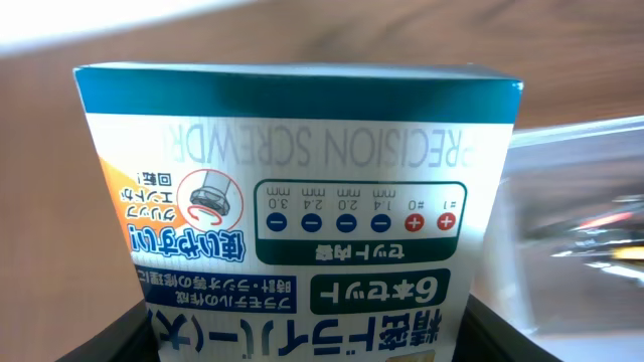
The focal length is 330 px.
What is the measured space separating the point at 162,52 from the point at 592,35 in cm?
52.3

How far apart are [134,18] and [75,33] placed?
9.4 centimetres

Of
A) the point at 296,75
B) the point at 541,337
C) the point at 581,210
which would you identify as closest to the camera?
the point at 296,75

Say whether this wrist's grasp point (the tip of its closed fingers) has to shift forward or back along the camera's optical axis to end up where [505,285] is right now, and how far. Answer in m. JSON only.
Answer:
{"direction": "forward", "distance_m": 0.221}

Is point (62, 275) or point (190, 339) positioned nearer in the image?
point (190, 339)

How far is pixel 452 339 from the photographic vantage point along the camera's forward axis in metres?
0.070

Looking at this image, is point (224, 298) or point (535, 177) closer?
point (224, 298)

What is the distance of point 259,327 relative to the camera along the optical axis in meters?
0.066

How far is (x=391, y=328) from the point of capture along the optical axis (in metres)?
0.069

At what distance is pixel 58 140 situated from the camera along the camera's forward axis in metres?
0.426

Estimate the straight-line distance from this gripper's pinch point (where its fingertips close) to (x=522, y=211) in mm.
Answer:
310

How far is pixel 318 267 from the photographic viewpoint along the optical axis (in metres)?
0.062

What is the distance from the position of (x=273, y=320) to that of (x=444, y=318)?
36 mm

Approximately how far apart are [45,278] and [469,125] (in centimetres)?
49.9

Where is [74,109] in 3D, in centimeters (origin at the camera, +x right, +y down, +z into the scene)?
(-33.5, -9.7, 43.4)

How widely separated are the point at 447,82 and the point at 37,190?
1.734 ft

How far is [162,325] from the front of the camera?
2.67 inches

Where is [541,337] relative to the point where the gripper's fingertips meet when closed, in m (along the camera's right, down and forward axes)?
(0.205, 0.112, 0.207)

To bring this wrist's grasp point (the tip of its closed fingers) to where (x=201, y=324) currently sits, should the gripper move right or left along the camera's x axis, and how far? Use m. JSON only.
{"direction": "left", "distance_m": 0.024}

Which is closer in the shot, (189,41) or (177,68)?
(177,68)

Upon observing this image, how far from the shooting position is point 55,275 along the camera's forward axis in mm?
382

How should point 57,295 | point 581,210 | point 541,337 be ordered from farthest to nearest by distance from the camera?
1. point 57,295
2. point 581,210
3. point 541,337

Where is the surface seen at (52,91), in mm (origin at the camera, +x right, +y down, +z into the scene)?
(-375, -125, 446)

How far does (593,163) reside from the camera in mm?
331

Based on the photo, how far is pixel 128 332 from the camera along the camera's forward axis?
6.2 cm

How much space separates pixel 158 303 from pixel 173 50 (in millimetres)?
451

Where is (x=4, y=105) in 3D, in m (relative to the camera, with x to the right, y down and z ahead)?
(-0.446, -0.107, 0.452)
